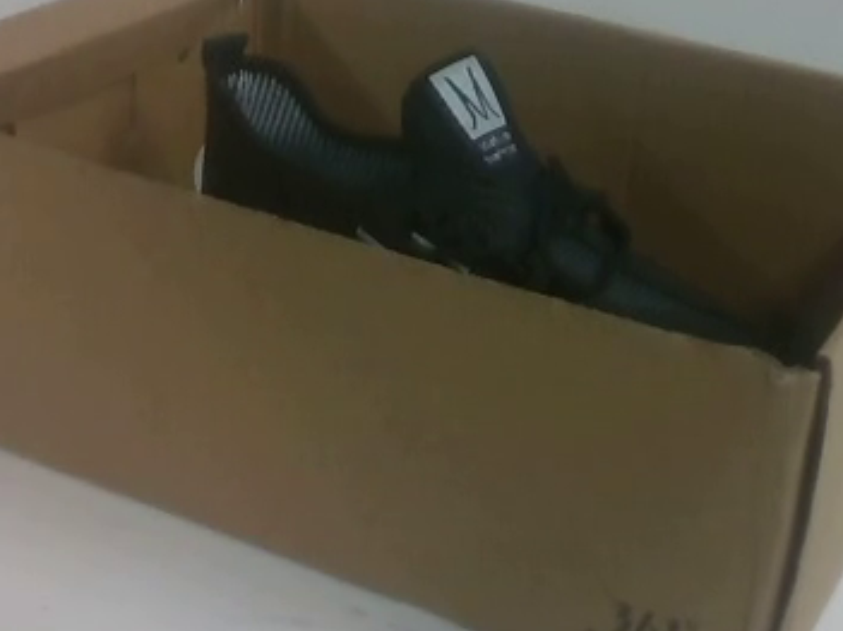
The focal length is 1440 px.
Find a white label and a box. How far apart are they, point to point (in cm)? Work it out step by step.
White label: at (462, 85), depth ~ 50.8 cm
Box: at (632, 500), depth ~ 37.5 cm
Offset across the image ~ 14.1 cm
Depth offset = 50.8 - 37.5 = 13.3 cm
Straight-line distance = sqrt(offset across the image**2 + depth offset**2) = sqrt(14.1**2 + 13.3**2) = 19.4 cm
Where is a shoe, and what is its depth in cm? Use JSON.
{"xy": [455, 193], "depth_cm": 50.4}
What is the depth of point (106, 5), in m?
0.545
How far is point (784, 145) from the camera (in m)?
0.537
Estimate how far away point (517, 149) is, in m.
0.513
